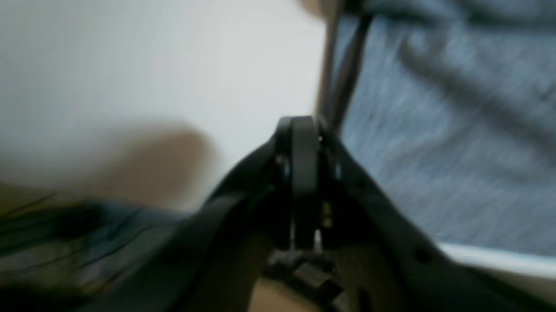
(1) Report the depth value at point (189, 88).
[A] 32cm
[B] 18cm
[C] 6cm
[D] 10cm
Solution: B
(2) How far is point (210, 207) from me, looking through this camera?
[A] 13cm
[B] 8cm
Solution: B
(3) Let me check the distance from point (464, 223) to point (240, 26).
[A] 138cm
[B] 17cm
[C] 68cm
[D] 34cm
Solution: B
